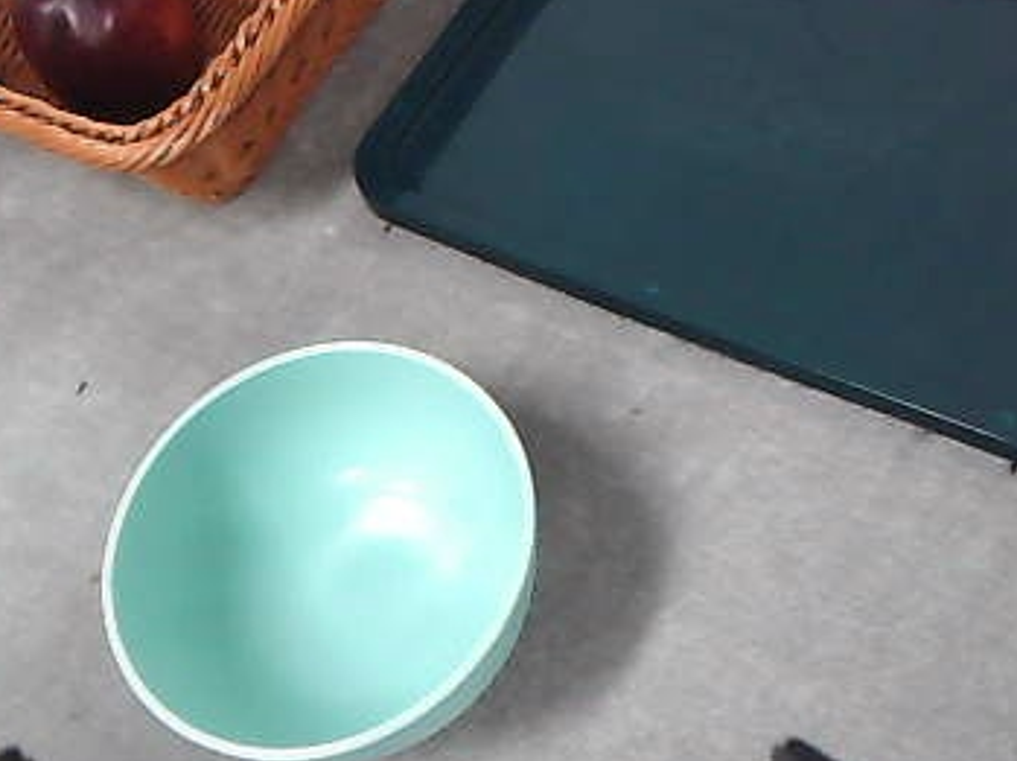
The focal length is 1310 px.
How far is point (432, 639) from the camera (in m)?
0.37
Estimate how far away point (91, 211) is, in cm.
50.8
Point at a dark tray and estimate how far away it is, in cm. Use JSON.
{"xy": [945, 185], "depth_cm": 39.4}
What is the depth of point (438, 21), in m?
0.50
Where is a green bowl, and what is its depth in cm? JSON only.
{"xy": [316, 584], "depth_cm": 39.4}
